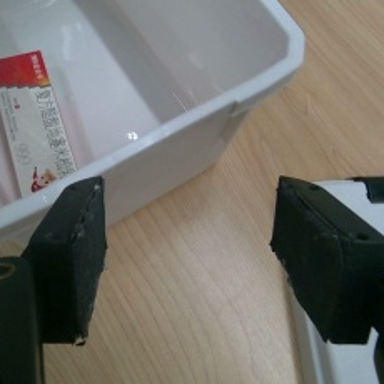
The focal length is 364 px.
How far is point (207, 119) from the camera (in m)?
0.155
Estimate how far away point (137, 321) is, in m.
0.241
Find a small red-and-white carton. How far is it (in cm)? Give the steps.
Position in the image: (34, 120)
Edges: (5, 128), (59, 115)
Size in pixels = √((59 - 5)² + (128 - 115)²) = 56 px
Real size ≈ 3.8 cm
Distance = focal length · real size / size in pixels = 364 · 3.8 / 56 = 24.7 cm
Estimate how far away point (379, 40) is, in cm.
35.2
